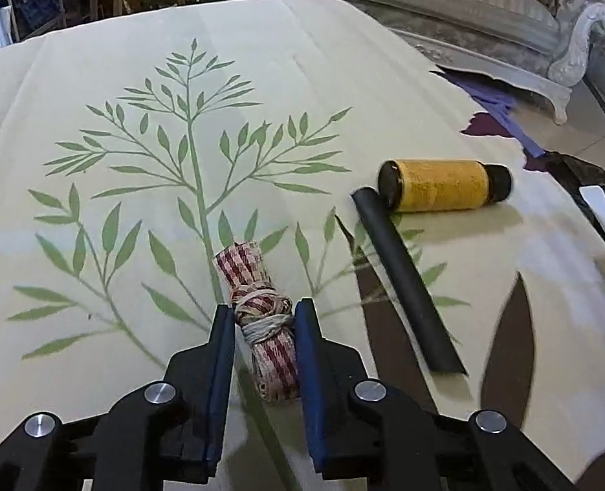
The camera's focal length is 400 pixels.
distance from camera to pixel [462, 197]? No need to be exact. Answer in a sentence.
Seen from the camera, pixel [462, 197] lies at a depth of 18 centimeters.
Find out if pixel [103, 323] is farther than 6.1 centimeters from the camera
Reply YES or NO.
YES
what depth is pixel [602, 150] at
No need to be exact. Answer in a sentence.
Along the camera's viewing axis, pixel [602, 150] is 148 centimeters out.
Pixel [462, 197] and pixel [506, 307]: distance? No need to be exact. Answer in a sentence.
Measured in 3D, the distance from pixel [462, 197] to pixel [506, 307] is 5 centimeters.
